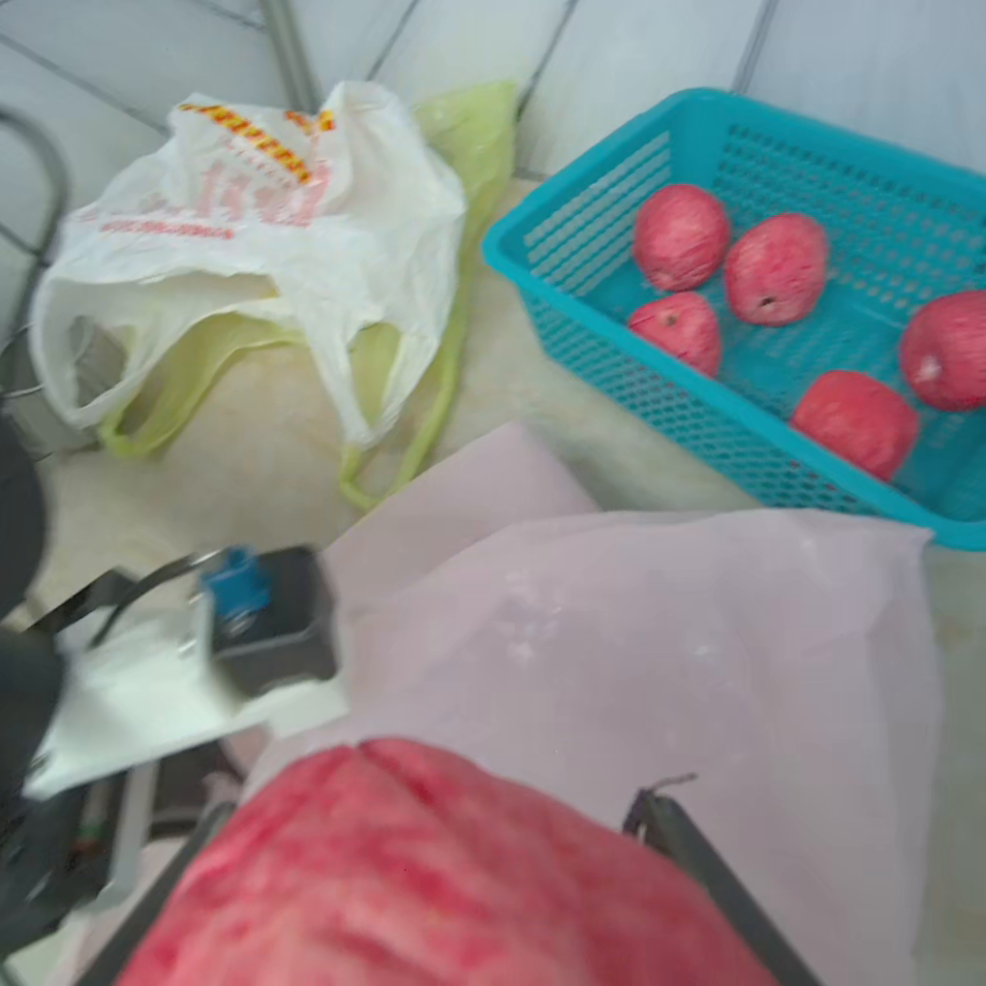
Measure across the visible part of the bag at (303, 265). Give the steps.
Real size ≈ 28.5 cm
Opposite edges: (53, 265), (456, 266)
Size in pixels = √((456 − 53)² + (266 − 265)²) = 403 px
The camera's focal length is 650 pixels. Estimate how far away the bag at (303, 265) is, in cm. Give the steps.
Depth = focal length × real size / size in pixels = 650 × 28.5 / 403 = 46.0 cm
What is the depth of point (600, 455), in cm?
45.5
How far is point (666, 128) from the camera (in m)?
0.506
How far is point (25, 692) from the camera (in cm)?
17.7
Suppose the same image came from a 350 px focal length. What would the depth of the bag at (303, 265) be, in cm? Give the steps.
Depth = focal length × real size / size in pixels = 350 × 28.5 / 403 = 24.8 cm
